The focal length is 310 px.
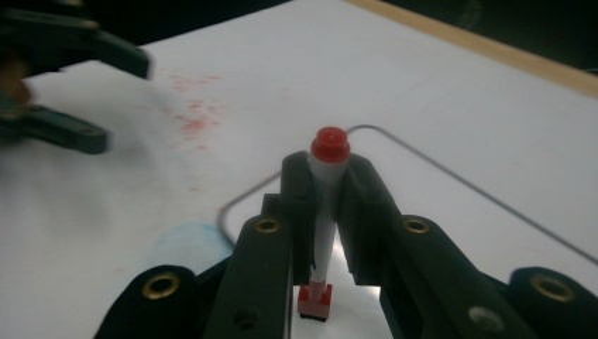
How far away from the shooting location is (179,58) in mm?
359

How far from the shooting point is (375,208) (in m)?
0.076

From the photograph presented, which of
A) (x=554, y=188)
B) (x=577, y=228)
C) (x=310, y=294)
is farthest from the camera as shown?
(x=554, y=188)

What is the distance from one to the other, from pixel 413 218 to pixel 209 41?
38.3 cm

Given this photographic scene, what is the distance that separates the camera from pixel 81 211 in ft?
0.695

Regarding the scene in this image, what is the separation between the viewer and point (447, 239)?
0.068m

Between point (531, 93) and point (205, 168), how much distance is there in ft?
1.079

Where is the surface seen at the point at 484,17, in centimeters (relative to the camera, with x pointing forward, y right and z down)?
(155.7, 95.8, -78.3)

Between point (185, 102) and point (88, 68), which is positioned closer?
point (185, 102)

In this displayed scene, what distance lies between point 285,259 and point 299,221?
17 millimetres

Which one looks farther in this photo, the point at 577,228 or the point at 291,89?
the point at 291,89

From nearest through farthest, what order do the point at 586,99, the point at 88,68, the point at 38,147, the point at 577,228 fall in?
1. the point at 577,228
2. the point at 38,147
3. the point at 586,99
4. the point at 88,68

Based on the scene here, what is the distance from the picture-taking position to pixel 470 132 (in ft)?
0.886

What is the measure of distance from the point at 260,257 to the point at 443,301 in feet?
0.114

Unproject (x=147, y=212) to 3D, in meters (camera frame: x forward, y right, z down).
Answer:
(0.212, -0.104, 0.029)

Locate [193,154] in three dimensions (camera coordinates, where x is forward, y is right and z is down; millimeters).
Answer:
(250, -85, -13)

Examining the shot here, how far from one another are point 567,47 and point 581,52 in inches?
2.30

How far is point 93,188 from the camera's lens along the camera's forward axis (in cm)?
22.6

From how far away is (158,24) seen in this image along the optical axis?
0.484 meters

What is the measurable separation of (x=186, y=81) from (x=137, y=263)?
207 mm

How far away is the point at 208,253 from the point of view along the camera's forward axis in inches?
7.51

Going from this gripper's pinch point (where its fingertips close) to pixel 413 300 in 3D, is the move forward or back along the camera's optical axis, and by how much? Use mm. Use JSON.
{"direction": "back", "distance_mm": 53}

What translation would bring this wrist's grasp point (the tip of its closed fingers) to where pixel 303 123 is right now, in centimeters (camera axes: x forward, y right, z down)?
(16.5, -0.3, -5.1)

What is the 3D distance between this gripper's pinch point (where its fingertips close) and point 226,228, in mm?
108

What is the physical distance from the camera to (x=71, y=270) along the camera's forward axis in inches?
7.21

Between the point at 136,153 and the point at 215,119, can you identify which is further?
the point at 215,119

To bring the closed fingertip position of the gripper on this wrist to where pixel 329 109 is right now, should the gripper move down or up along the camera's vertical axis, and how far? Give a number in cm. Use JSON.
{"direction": "up", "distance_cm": 6.6}
